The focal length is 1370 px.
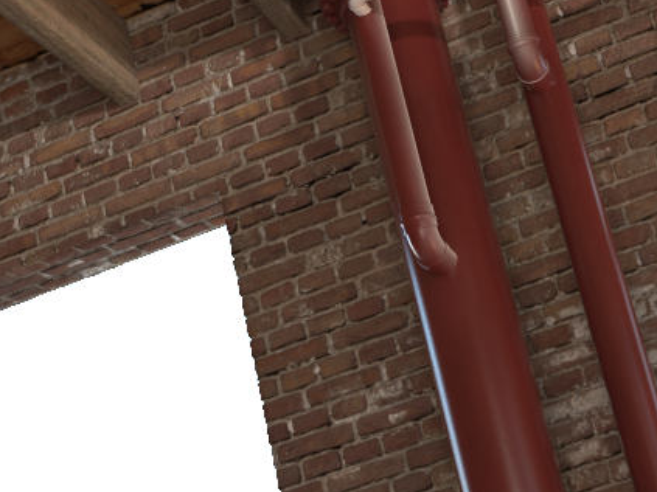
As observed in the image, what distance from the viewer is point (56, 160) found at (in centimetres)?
454

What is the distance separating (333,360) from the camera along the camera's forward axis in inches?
154

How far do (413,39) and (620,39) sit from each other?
589 mm

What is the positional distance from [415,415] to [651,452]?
2.53 feet

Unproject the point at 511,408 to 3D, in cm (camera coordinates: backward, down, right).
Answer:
(-334, 40, 45)

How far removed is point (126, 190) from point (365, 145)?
79 cm

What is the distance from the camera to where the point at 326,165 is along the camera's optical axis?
411 cm

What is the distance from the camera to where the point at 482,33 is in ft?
13.2

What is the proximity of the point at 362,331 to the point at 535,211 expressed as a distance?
592 millimetres

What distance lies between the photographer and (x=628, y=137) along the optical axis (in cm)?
373

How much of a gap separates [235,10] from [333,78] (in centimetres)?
44

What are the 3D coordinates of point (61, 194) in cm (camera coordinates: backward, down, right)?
(-449, -15, -82)

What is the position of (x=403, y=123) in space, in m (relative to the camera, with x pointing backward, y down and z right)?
(-3.51, -0.31, 0.19)

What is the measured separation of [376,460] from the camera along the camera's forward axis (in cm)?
377

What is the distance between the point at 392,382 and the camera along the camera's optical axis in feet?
12.5

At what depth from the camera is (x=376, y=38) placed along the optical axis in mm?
3605

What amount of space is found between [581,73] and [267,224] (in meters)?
1.02

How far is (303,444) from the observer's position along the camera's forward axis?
387cm
